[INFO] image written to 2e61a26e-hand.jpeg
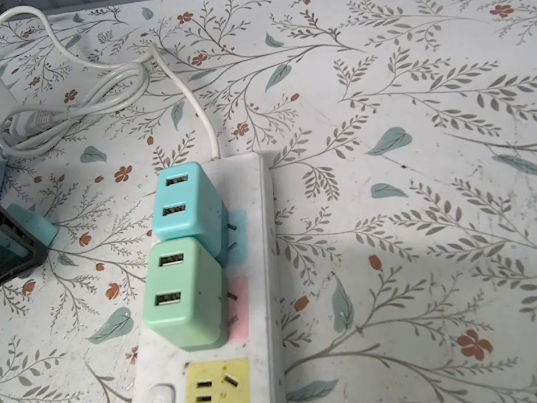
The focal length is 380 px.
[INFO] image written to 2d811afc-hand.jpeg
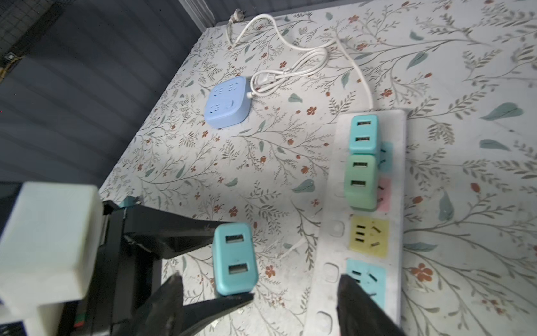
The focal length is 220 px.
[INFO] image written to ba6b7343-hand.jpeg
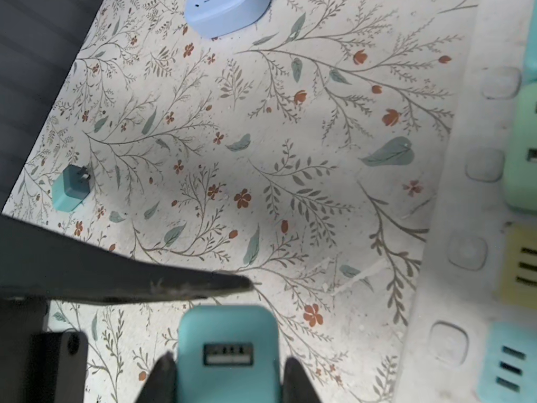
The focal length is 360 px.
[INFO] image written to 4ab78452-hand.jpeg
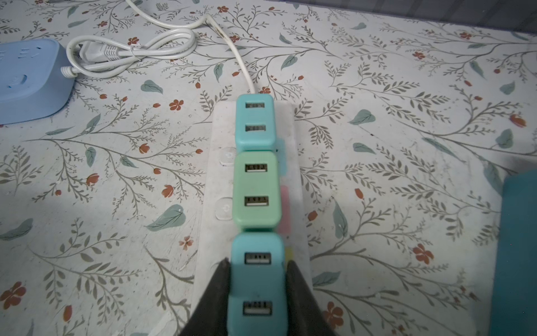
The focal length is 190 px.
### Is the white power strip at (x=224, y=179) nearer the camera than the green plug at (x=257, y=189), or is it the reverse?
Comparing the white power strip at (x=224, y=179) with the green plug at (x=257, y=189), the nearer to the camera is the green plug.

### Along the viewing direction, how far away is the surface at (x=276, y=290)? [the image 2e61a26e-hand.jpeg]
Measured from the camera, the surface at (x=276, y=290) is 8.9 inches away.

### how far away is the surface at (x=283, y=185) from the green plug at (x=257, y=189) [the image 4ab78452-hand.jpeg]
The Euclidean distance from the green plug at (x=257, y=189) to the surface at (x=283, y=185) measures 2.1 inches.

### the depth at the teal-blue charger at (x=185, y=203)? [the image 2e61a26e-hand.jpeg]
From the lens, the teal-blue charger at (x=185, y=203) is about 7.5 inches away.

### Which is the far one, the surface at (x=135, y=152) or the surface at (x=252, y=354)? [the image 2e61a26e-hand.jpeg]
Ranking the surface at (x=135, y=152) and the surface at (x=252, y=354) by depth, the farther comes out as the surface at (x=135, y=152).

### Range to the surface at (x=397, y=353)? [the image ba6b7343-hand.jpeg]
From where the picture was taken, the surface at (x=397, y=353) is about 8.7 inches away.

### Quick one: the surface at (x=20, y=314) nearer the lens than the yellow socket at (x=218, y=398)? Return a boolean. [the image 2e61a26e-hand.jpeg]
false

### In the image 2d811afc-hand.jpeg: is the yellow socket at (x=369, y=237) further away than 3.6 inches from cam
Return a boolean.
true

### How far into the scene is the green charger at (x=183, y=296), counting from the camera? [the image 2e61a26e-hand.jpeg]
From the lens, the green charger at (x=183, y=296) is about 6.6 inches away.

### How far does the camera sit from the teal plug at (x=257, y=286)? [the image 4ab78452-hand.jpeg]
The teal plug at (x=257, y=286) has a depth from the camera of 3.2 inches.

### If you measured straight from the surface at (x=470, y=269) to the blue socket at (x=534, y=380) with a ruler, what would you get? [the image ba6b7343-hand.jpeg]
The straight-line distance between the surface at (x=470, y=269) and the blue socket at (x=534, y=380) is 1.8 inches.

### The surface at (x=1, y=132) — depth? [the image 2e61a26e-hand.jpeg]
The estimated depth of the surface at (x=1, y=132) from the camera is 14.8 inches.

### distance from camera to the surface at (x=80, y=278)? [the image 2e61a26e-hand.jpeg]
The z-distance from the camera to the surface at (x=80, y=278) is 11.1 inches.

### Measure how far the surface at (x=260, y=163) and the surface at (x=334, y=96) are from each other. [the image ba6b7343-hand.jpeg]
Measured in 3D, the distance from the surface at (x=260, y=163) to the surface at (x=334, y=96) is 3.1 inches.

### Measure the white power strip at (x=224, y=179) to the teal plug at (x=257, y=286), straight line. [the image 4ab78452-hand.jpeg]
The Euclidean distance from the white power strip at (x=224, y=179) to the teal plug at (x=257, y=286) measures 3.3 inches.

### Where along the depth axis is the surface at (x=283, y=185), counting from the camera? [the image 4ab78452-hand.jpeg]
Measured from the camera, the surface at (x=283, y=185) is 5.9 inches away.

